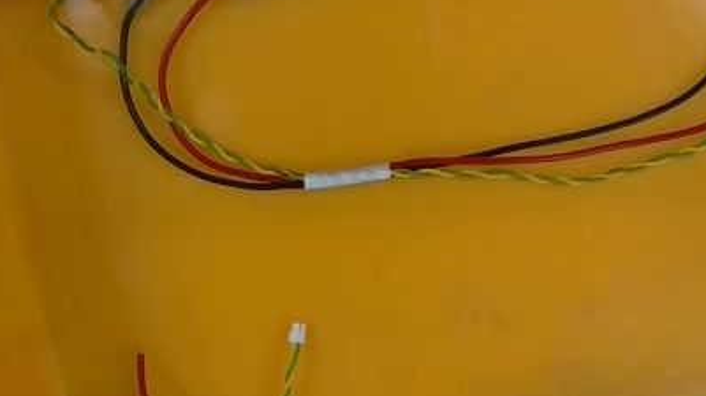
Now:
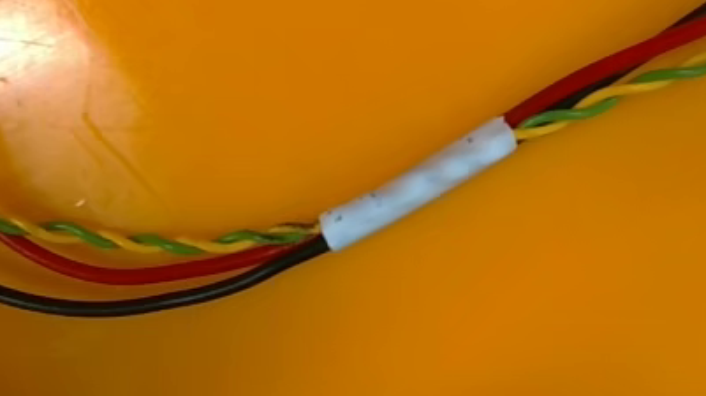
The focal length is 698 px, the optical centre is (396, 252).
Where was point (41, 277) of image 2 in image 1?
[180, 152]
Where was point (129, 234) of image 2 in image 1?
[226, 151]
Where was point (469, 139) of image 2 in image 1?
[373, 166]
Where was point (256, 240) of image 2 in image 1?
[276, 173]
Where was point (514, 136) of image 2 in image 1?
[390, 172]
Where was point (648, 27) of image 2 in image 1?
[455, 153]
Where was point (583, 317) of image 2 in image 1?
[393, 256]
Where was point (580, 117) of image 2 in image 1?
[417, 176]
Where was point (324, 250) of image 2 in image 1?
[301, 187]
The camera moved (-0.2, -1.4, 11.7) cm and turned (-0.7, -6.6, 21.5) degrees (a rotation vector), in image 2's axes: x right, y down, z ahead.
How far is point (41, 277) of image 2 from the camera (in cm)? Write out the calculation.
In image 1: (180, 152)
Lens distortion: small
Without the rotation = (180, 152) rotated by (0.7, 6.6, -21.5) degrees = (241, 216)
Disparity in x = 241 - 41 = 200 px
Pixels from centre = 241 - 396 = -155 px
Depth = (focal length * move right - pixels from centre * move ahead) / disparity = (698 * (-0.2) - (-155) * 11.7) / 200 = (-139.6 - (-1813.5)) / 200 = 1673.9 / 200 = 8.4 cm
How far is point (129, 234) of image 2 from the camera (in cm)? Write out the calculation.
In image 1: (226, 151)
Lens distortion: small
Without the rotation = (226, 151) rotated by (0.7, 6.6, -21.5) degrees = (281, 198)
Disparity in x = 281 - 129 = 152 px
Pixels from centre = 281 - 396 = -115 px
Depth = (focal length * move right - pixels from centre * move ahead) / disparity = (698 * (-0.2) - (-115) * 11.7) / 152 = (-139.6 - (-1345.5)) / 152 = 1205.9 / 152 = 7.9 cm
